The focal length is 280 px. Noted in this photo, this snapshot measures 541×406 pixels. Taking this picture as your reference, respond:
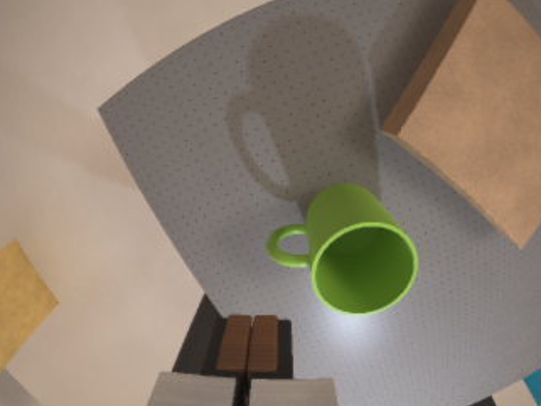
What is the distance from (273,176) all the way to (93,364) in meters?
2.29

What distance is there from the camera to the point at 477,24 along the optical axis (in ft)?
0.56

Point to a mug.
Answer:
[353,258]

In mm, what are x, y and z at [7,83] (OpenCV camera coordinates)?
(-1422, -736, 995)

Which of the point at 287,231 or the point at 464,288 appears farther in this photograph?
the point at 464,288

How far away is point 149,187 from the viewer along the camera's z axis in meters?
0.30

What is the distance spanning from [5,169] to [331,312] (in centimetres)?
186.8

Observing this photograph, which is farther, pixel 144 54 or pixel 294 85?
pixel 144 54

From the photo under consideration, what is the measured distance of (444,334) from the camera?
335 mm

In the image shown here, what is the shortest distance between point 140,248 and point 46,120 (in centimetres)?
82.8

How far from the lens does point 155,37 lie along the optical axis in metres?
0.94

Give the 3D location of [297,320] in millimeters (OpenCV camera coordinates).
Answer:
(35, 151, 341)

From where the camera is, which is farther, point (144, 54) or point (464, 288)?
point (144, 54)

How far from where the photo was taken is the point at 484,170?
0.693ft

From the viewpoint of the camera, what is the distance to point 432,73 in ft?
0.65

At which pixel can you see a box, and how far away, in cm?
(492, 113), 19.4 cm

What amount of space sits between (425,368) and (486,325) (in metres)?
0.12

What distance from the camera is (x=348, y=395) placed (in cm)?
39.0

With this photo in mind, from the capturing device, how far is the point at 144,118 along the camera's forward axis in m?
0.27
